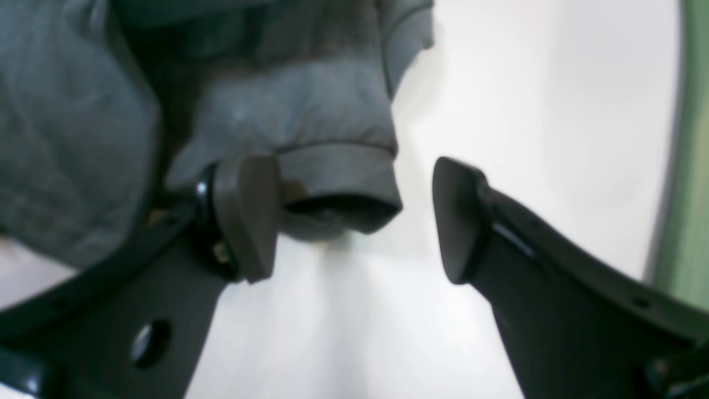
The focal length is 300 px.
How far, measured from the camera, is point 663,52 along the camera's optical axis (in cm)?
19.4

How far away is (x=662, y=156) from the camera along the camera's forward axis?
0.622ft

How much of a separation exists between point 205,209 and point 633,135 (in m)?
0.24

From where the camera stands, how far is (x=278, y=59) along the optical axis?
14.2 cm

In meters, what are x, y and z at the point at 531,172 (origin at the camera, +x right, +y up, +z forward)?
(0.106, 0.016, 0.182)

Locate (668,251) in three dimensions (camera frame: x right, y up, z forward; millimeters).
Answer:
(186, -31, 178)

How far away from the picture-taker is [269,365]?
15.9 cm

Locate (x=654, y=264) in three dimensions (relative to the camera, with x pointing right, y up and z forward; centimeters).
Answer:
(18.0, -3.9, 18.0)

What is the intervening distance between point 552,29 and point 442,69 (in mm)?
77

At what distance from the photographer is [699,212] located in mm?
181

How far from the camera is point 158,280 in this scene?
6.3 cm

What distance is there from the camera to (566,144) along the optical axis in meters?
0.18

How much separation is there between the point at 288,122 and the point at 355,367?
0.437ft

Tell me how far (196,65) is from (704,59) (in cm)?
30.7

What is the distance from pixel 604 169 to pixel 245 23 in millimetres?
219

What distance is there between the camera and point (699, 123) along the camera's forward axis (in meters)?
0.19

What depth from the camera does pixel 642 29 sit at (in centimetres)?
19.3
